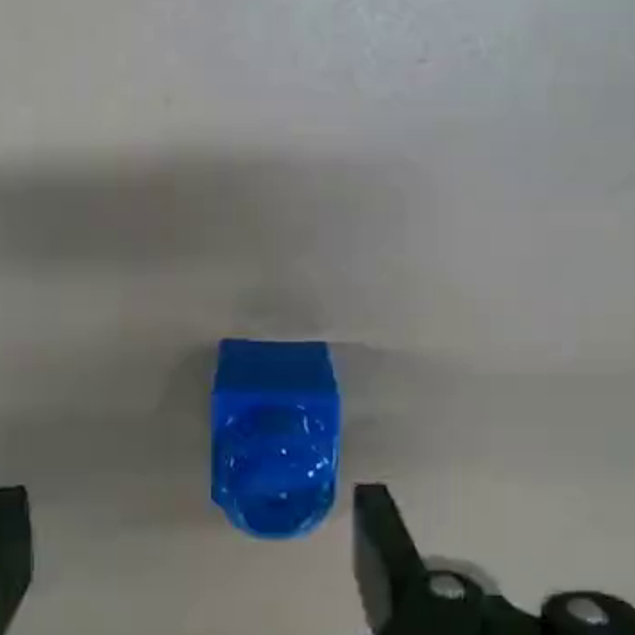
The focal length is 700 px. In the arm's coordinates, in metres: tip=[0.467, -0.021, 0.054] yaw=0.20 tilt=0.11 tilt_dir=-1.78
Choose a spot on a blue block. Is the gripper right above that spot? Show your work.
Blue block: at (272, 437)
Going straight down, the gripper lands at: (199, 485)
Error right in the image ≈ 0.017 m
Error up in the image ≈ 0.013 m
Image right, in the arm's axes = (cos(yaw), sin(yaw)) = (cos(0.20), sin(0.20)) = (0.980, 0.199)
Image up, in the arm's axes = (-sin(yaw), cos(yaw)) = (-0.199, 0.980)
Move = error right * image right + error up * image up = 0.017 * (0.980, 0.199) + 0.013 * (-0.199, 0.980) = (0.014, 0.016) m
Goal = tip + move = (0.467, -0.021) + (0.014, 0.016) = (0.481, -0.005) m
Distance to move = sqrt(0.014^2 + 0.016^2) = 0.021 m
Lined up (within 0.02 m)? 0.021 >= 0.02, so no
